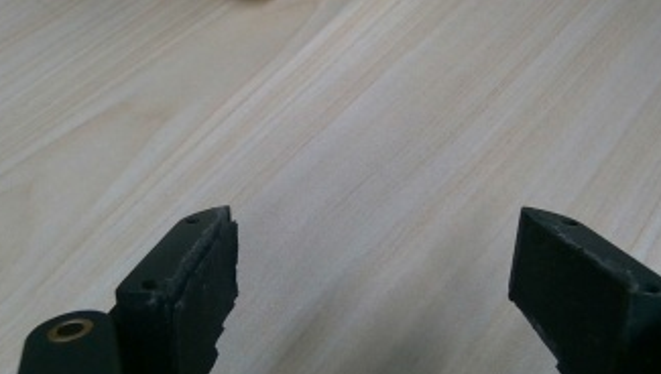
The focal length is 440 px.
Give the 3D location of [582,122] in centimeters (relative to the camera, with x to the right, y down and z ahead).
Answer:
(9.0, -2.3, 15.7)

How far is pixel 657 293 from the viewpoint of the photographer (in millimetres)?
66

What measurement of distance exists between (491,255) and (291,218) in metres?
0.064

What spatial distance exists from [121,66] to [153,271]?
0.137 m

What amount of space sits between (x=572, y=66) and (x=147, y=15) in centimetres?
17.7

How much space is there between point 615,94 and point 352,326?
12.9cm

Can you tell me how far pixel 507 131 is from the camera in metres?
0.157

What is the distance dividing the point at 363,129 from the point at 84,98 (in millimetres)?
110

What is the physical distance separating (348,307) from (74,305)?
0.084 meters

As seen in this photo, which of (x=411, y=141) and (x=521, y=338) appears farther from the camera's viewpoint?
(x=411, y=141)

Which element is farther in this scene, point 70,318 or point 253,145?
point 253,145

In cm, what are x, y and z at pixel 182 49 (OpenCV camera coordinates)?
(-6.1, -5.6, 18.4)

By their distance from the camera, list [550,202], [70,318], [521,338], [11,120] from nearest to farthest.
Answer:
[70,318] → [521,338] → [550,202] → [11,120]

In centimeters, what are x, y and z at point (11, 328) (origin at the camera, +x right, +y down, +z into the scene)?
(-9.7, 4.3, 13.2)

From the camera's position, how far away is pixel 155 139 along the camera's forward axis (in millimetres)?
163

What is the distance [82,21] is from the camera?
195mm

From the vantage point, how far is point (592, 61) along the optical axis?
0.171 meters

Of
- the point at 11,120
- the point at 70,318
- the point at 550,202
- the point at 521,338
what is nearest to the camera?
the point at 70,318

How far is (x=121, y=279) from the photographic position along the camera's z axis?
0.137m

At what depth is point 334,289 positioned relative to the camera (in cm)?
13.2

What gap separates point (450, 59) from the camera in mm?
174

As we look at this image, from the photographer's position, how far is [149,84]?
0.176 m

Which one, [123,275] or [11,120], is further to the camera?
[11,120]
